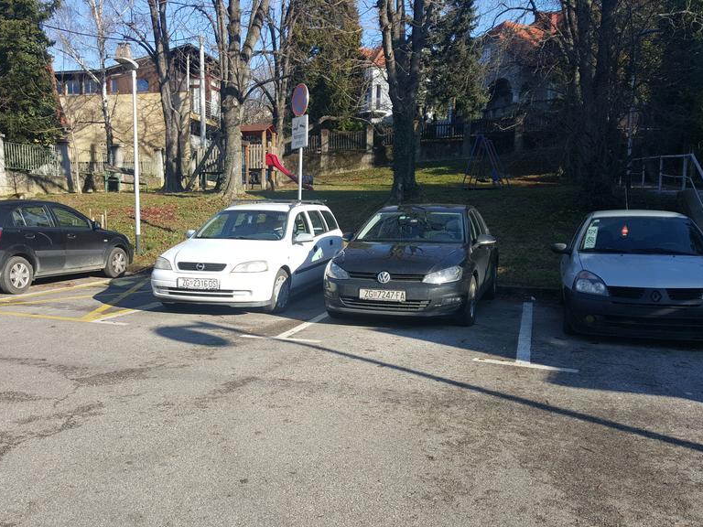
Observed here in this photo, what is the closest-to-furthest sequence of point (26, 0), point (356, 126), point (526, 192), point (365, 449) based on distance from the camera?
1. point (365, 449)
2. point (526, 192)
3. point (26, 0)
4. point (356, 126)

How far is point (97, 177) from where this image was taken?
106 ft

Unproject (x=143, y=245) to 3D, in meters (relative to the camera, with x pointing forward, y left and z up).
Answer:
(15.84, 5.05, 0.43)

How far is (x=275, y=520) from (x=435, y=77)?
136 ft

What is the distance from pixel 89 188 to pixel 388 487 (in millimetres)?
30831

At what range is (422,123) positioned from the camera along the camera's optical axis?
38.9 metres

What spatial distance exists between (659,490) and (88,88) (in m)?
50.3

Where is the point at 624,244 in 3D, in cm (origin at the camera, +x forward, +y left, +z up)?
(895, -357, 25)

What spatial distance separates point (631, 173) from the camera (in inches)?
673

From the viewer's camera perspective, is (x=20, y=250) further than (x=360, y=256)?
Yes

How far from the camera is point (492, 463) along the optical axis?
4300 millimetres

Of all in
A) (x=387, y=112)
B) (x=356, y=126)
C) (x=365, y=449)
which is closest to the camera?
(x=365, y=449)

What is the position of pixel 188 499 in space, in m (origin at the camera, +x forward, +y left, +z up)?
(3.64, 0.91, -1.31)

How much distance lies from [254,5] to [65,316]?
1537 cm

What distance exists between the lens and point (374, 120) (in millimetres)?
51844

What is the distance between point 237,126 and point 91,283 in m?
9.75

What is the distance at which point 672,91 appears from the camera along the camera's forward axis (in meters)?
23.4

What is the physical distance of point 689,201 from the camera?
52.0 feet

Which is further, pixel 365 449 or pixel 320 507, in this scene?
pixel 365 449

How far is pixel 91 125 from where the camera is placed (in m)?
43.2

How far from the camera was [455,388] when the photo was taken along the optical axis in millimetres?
5953

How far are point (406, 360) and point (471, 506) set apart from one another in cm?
323

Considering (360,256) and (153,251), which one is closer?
(360,256)
